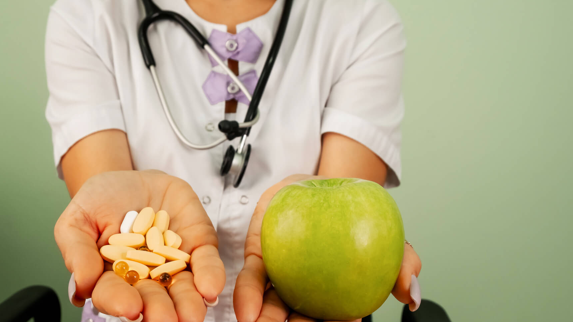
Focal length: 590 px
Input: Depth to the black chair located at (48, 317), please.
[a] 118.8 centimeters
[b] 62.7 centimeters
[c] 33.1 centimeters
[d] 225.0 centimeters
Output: b
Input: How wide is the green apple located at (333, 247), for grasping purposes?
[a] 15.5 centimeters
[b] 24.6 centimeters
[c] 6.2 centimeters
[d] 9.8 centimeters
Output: d
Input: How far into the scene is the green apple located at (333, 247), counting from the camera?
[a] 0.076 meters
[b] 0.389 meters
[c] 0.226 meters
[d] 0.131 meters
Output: b
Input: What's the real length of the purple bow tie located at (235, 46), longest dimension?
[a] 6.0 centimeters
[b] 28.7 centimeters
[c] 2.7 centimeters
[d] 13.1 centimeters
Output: a
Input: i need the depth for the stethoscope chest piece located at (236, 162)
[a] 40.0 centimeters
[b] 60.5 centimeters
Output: b
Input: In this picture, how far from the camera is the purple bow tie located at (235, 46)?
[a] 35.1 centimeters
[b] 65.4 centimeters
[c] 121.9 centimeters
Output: b
